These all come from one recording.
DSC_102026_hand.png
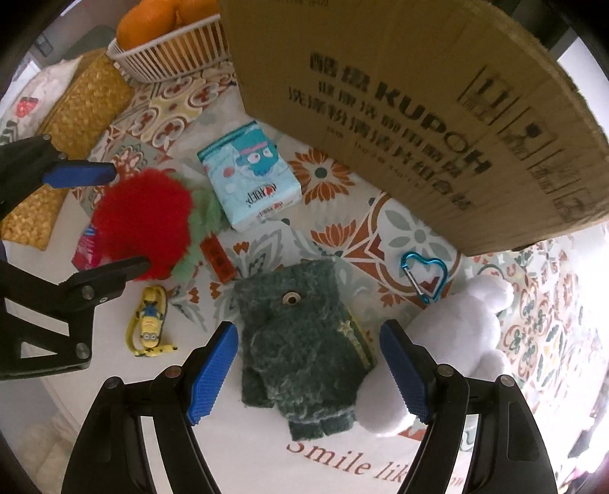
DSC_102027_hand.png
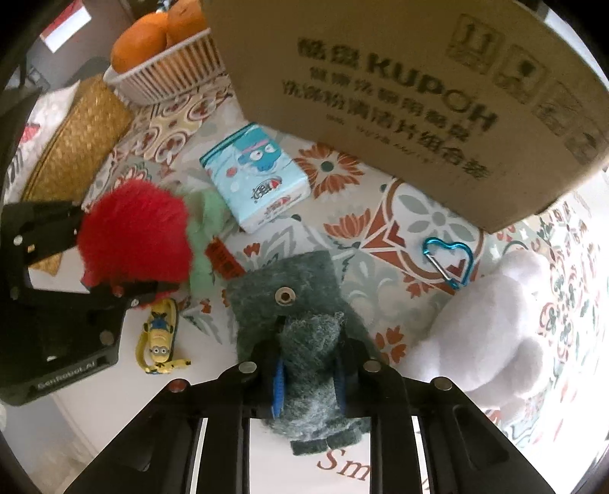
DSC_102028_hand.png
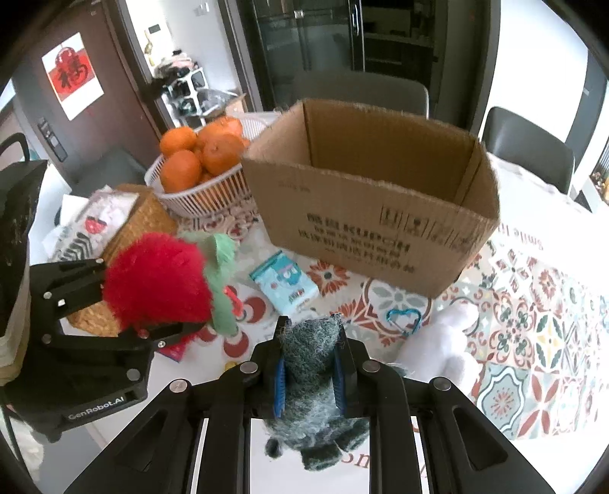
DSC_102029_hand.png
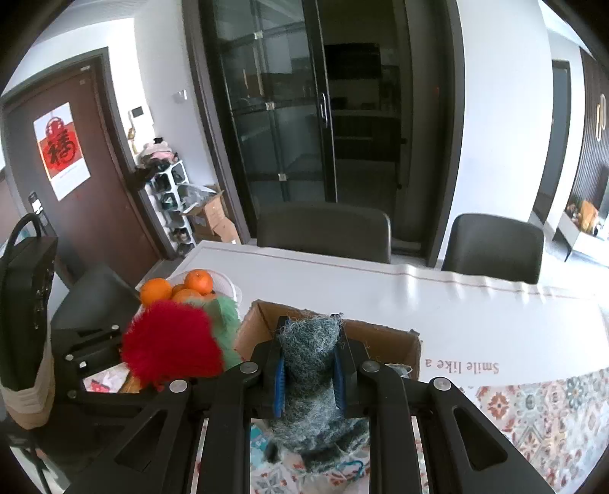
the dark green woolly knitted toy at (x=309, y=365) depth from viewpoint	85 millimeters
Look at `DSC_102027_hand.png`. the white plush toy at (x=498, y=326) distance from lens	86 millimeters
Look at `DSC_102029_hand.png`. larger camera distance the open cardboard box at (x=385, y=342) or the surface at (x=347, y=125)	the surface at (x=347, y=125)
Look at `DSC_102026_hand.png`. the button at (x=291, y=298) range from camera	139 millimeters
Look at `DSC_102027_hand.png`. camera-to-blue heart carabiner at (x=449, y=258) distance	145 millimeters
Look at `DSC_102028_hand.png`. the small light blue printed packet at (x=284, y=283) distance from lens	264 millimeters
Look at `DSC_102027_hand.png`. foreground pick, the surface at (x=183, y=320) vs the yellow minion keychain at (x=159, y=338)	the yellow minion keychain at (x=159, y=338)
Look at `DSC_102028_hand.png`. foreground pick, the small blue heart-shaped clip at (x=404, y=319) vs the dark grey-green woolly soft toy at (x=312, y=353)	the dark grey-green woolly soft toy
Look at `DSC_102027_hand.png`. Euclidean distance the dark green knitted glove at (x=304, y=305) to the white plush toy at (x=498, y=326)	106 millimeters
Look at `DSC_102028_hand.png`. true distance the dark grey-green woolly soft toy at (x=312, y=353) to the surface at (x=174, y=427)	57 millimeters
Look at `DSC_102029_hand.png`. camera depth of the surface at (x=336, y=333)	95 millimeters
